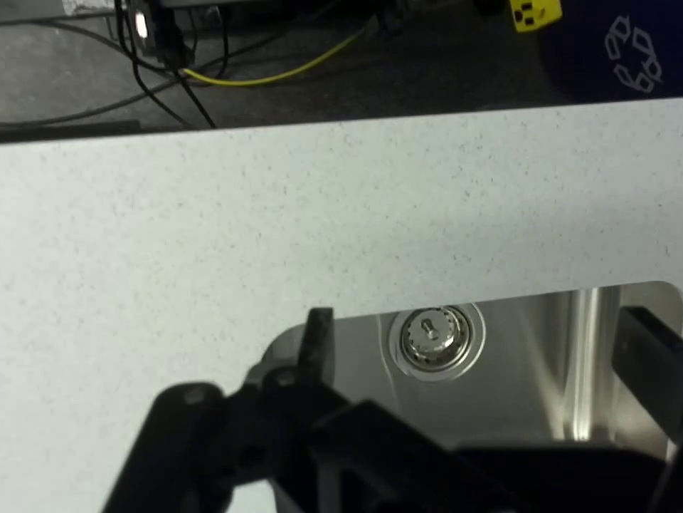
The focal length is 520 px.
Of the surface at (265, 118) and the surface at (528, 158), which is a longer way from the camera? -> the surface at (265, 118)
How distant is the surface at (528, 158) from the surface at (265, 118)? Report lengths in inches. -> approx. 37 inches
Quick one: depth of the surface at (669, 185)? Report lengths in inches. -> approx. 16 inches
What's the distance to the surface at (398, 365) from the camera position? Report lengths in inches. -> approx. 24 inches
